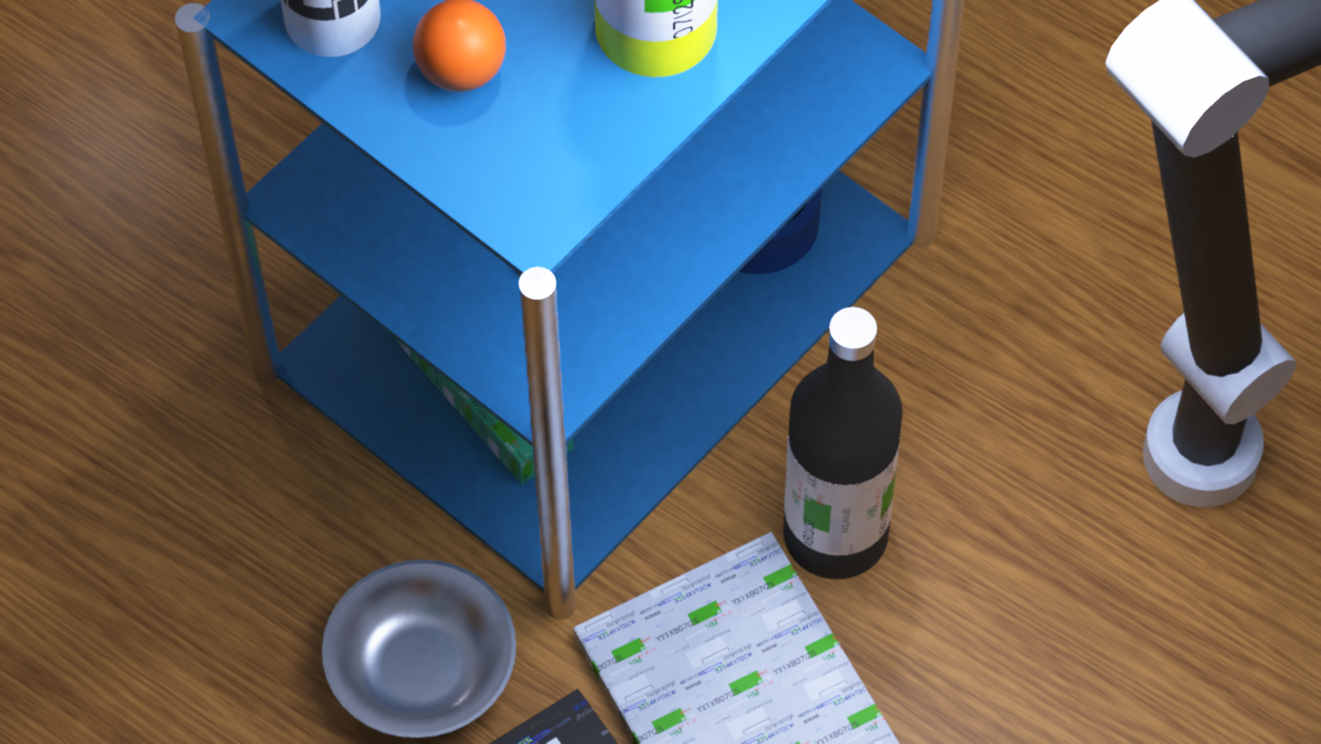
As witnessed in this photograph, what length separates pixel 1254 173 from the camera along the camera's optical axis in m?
2.734

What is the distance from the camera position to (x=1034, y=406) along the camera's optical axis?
2640mm

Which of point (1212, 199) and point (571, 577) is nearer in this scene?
point (1212, 199)

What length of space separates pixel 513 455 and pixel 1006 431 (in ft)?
1.185

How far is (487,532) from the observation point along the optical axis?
258.7 centimetres

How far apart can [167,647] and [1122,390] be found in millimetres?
717

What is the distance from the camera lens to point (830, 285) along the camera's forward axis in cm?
268.2

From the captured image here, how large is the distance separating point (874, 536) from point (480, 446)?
300mm

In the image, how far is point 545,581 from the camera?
98.98 inches

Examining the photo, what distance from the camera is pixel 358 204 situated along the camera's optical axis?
8.047 ft

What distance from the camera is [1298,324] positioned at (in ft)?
8.765

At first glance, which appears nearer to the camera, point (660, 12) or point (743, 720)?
point (660, 12)

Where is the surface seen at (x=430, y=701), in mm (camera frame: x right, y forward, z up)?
(-161, 2527, -230)

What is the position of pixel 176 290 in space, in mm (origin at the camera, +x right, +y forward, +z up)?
(-361, 2691, 61)

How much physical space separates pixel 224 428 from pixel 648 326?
0.393 meters

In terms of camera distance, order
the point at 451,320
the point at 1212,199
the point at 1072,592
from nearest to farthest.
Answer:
1. the point at 1212,199
2. the point at 451,320
3. the point at 1072,592

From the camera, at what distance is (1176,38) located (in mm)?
2033
